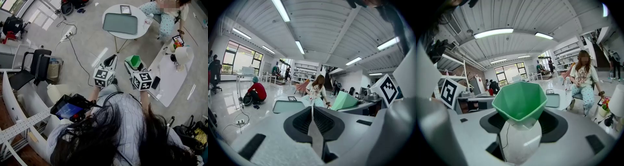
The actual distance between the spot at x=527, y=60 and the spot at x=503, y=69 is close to 2.80 meters.
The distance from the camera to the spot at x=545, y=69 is 5.11 meters.
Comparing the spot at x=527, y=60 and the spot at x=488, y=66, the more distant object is the spot at x=527, y=60.
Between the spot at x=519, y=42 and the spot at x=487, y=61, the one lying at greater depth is the spot at x=487, y=61.
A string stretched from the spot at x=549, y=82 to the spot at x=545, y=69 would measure 2.74 meters.
